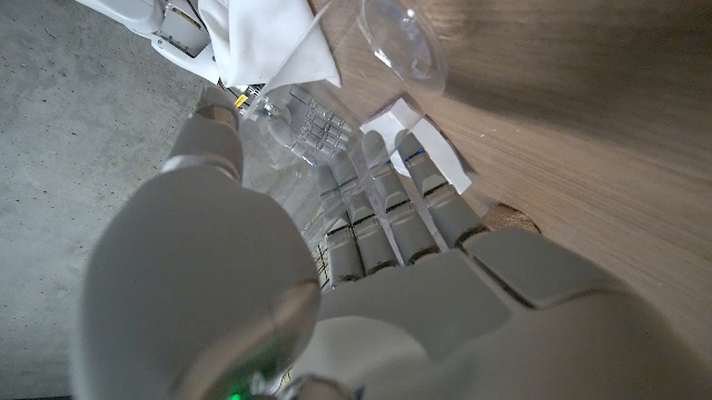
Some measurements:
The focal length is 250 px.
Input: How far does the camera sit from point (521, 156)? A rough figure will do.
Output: About 181 mm
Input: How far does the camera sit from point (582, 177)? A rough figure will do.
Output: About 150 mm
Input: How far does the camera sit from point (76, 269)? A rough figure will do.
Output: About 827 mm
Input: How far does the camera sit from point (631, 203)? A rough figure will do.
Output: About 136 mm
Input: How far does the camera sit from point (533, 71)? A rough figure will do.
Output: About 120 mm
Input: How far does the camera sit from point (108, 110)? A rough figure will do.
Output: About 678 mm
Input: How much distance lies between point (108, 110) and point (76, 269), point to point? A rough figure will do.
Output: About 525 mm
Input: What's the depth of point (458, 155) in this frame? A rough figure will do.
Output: About 267 mm
